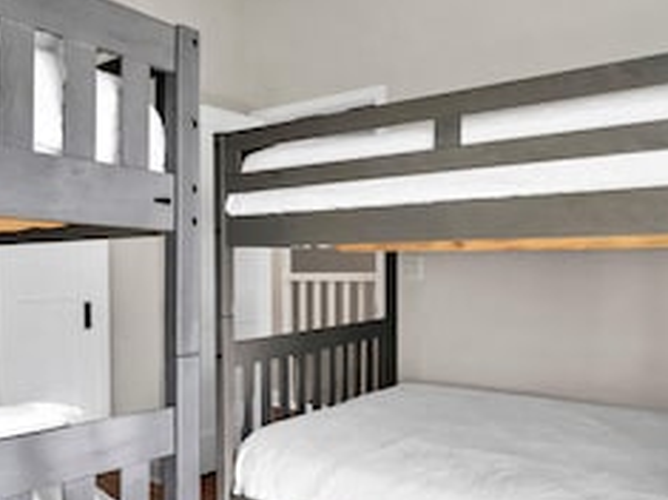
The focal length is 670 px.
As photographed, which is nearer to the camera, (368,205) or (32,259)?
(368,205)

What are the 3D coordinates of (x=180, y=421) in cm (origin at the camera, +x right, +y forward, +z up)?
(-29, 117, -31)

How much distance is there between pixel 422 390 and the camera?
3.05 metres

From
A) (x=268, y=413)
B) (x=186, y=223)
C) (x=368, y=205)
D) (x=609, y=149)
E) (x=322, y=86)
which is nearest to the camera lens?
(x=186, y=223)

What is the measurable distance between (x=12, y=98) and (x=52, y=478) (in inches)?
22.6

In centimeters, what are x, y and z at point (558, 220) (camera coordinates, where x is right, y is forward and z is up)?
(50, 173, 7)

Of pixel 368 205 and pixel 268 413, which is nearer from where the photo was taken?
pixel 368 205

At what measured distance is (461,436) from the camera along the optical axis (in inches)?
90.5

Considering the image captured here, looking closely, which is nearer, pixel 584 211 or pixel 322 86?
pixel 584 211

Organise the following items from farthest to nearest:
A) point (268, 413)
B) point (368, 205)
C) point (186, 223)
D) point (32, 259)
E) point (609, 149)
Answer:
1. point (32, 259)
2. point (268, 413)
3. point (368, 205)
4. point (609, 149)
5. point (186, 223)

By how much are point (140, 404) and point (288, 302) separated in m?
1.10

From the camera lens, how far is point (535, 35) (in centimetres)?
307

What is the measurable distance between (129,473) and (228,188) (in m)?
1.23

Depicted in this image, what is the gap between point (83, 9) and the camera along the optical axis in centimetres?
100

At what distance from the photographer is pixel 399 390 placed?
303 centimetres

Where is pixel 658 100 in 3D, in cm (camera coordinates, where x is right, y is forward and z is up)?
(67, 163, 33)

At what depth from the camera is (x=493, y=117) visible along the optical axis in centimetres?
180

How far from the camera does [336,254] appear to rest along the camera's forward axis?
400cm

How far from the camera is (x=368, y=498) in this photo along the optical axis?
1.92 m

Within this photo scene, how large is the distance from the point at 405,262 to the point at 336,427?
1.27 meters

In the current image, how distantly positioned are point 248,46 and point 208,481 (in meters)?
2.44

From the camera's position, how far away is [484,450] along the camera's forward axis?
7.05ft

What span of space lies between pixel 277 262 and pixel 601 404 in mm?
1799
